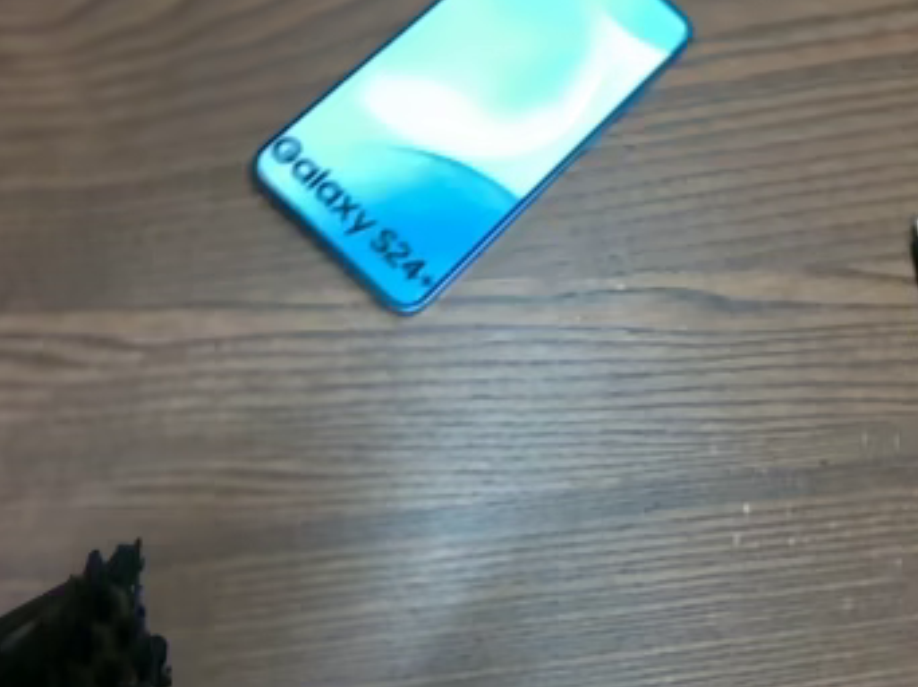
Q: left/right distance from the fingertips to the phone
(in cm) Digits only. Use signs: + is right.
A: -3.9
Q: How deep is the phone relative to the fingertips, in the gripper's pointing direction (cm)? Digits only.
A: 22.4
